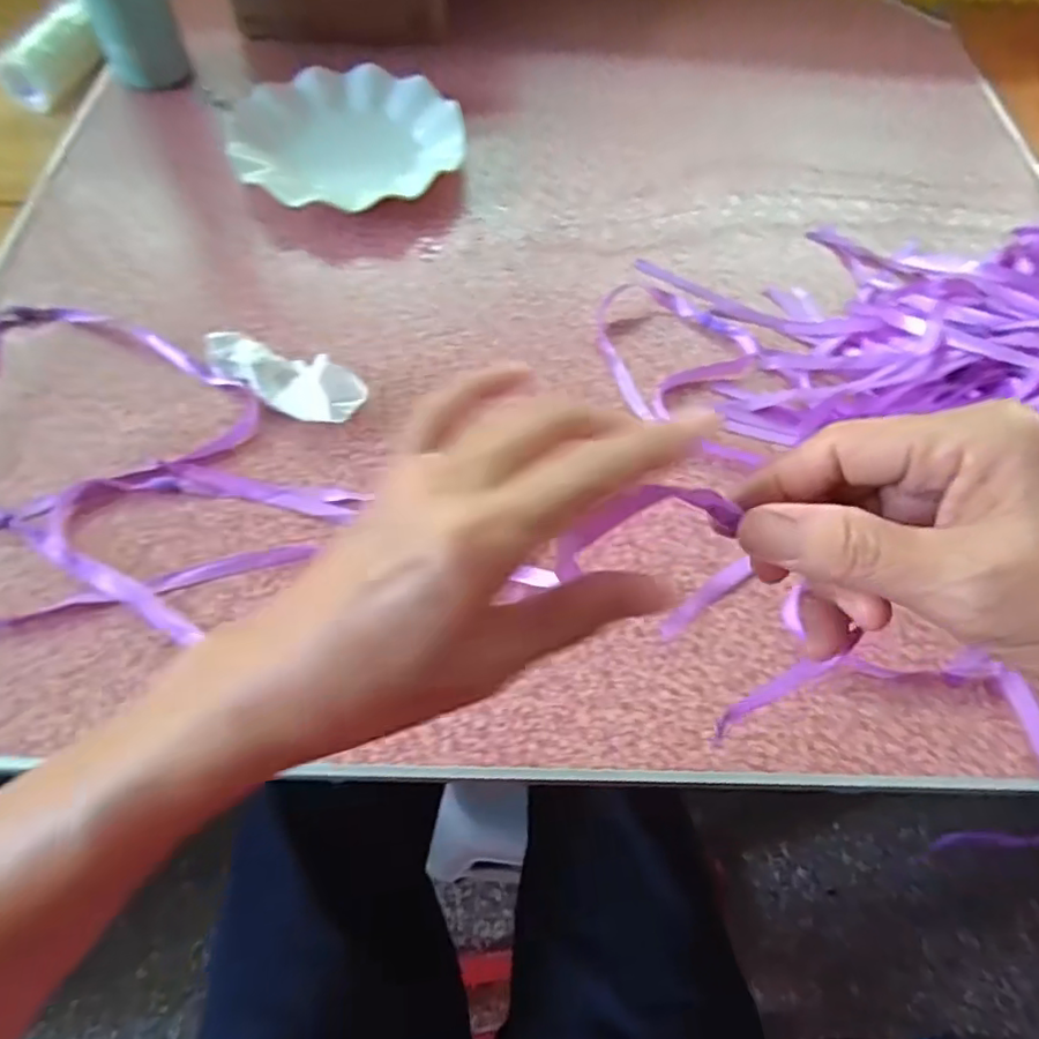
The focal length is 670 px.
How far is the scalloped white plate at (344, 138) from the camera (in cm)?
55.5
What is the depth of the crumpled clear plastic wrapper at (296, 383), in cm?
43.8
